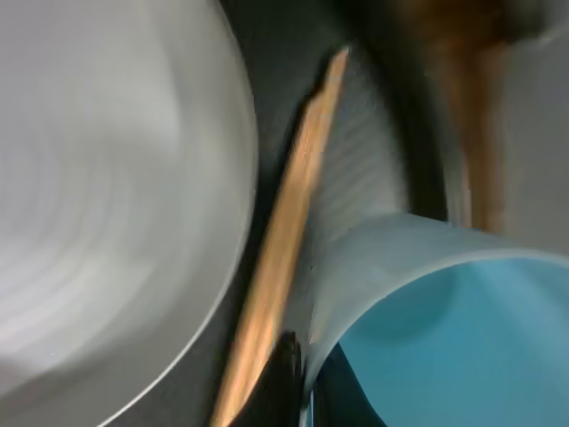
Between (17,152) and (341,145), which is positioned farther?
(341,145)

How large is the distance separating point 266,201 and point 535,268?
0.099m

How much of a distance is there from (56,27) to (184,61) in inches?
1.40

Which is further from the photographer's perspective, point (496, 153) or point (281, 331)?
point (496, 153)

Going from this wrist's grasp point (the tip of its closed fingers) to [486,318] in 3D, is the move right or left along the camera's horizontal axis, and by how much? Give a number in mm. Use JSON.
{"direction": "right", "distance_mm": 61}

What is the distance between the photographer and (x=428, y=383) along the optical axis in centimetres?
12.1

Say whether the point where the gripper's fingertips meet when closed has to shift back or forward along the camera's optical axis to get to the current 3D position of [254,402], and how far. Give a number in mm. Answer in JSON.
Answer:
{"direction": "back", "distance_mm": 33}

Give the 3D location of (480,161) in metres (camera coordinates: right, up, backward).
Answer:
(0.112, 0.029, -0.211)

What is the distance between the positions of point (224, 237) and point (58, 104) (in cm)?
6.7

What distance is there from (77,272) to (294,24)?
118mm

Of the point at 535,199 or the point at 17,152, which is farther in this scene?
the point at 535,199

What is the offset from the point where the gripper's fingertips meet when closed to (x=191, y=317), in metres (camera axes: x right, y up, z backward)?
(-0.040, -0.004, -0.048)

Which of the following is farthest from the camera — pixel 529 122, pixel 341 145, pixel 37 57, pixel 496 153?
pixel 496 153

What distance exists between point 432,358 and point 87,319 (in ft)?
0.389

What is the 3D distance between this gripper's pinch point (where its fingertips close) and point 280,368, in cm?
2.4

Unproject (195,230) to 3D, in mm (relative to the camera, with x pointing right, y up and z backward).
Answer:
(-33, -6, -145)

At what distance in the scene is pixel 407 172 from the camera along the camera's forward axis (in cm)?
18.3

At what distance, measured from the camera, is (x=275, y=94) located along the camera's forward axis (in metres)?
0.150

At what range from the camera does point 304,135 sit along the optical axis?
0.156 meters

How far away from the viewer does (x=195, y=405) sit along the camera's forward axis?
6.41 inches

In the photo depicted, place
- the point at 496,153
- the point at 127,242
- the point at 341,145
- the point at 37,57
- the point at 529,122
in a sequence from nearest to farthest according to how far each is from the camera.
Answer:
the point at 37,57 → the point at 127,242 → the point at 341,145 → the point at 529,122 → the point at 496,153

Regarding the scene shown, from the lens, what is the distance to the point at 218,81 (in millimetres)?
126

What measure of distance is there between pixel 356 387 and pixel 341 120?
0.121 meters

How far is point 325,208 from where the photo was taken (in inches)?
6.68

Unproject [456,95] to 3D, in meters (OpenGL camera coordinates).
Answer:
(0.089, 0.061, -0.193)

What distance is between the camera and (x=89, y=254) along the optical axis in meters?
0.133

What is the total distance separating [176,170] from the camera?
0.451 ft
